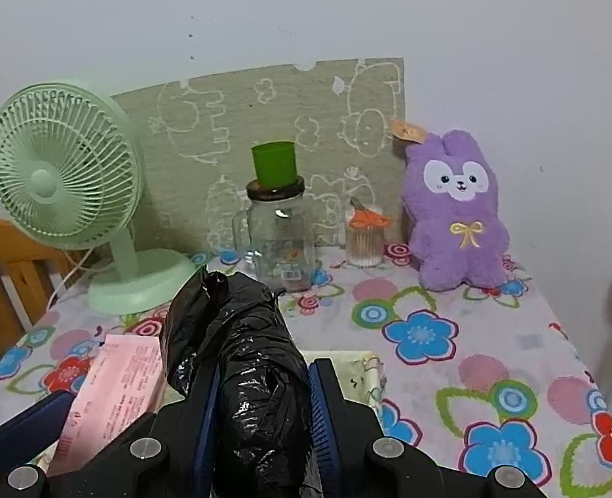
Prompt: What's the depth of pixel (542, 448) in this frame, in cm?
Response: Close to 26.1 cm.

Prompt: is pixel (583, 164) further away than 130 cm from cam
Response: Nope.

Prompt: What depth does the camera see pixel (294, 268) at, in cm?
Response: Approximately 50.4 cm.

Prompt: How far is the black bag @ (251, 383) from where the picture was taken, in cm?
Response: Close to 9.7 cm.

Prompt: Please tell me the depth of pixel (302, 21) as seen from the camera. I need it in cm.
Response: 50.1 cm or so.

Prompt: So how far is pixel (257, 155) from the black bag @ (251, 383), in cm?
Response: That's roughly 39.4 cm.

